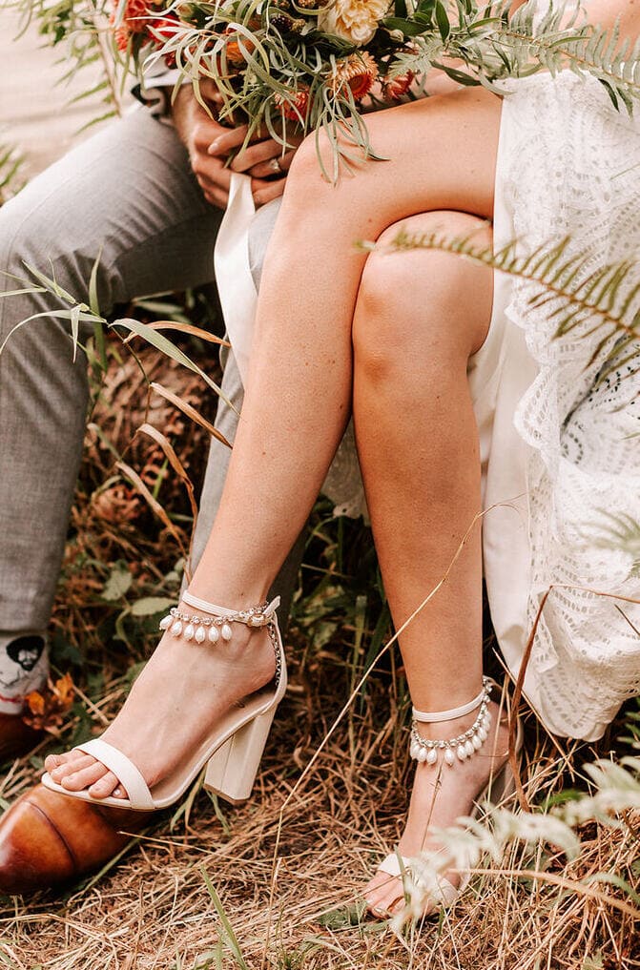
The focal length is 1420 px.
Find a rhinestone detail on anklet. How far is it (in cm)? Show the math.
Position in the image: (223, 626)
Edge pixels: (160, 621), (275, 629)
Apparent size = √((275 - 160)² + (629 - 621)²) = 115 px
True size ≈ 9.7 cm
Distance = focal length · true size / apparent size = 1420 · 9.7 / 115 = 119.8 cm
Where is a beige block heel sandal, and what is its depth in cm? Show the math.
Position in the image: (224, 738)
Edge pixels: (144, 810), (278, 598)
Apparent size = √((278 - 144)² + (810 - 598)²) = 251 px
True size ≈ 21.6 cm
Distance = focal length · true size / apparent size = 1420 · 21.6 / 251 = 122.2 cm
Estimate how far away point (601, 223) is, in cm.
115.8
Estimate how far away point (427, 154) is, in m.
1.16
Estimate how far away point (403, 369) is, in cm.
112.3
